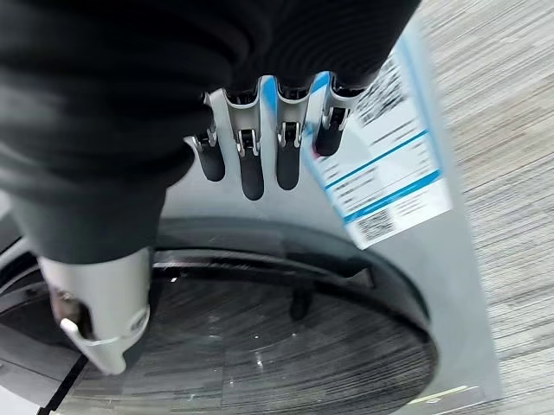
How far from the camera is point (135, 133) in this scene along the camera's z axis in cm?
4.7

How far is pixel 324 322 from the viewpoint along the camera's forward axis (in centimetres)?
17.4

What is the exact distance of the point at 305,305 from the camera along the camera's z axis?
0.534ft

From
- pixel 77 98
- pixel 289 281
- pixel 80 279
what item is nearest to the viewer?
pixel 77 98

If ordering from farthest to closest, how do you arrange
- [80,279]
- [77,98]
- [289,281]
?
1. [289,281]
2. [80,279]
3. [77,98]

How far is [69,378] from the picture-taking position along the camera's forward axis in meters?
0.224

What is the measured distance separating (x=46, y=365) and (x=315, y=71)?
0.272 meters

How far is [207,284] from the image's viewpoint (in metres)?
0.150

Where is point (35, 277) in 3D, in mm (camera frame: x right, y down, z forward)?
(-123, 31, 147)

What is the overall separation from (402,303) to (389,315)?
1.3 cm

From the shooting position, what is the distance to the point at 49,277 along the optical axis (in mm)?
61

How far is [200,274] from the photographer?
143mm

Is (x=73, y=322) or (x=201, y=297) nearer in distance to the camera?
(x=73, y=322)

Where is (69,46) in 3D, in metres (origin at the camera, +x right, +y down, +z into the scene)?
(-0.025, -0.023, 0.036)

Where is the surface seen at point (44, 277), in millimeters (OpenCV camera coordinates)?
(-116, 30, 145)

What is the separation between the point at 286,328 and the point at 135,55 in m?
0.174

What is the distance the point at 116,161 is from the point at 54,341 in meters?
0.196

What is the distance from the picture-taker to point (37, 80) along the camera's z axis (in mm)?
37

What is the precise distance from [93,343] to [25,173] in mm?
52

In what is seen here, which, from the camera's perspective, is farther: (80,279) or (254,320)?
(254,320)

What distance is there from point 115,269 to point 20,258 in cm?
13.6

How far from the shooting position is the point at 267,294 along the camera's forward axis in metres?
0.157
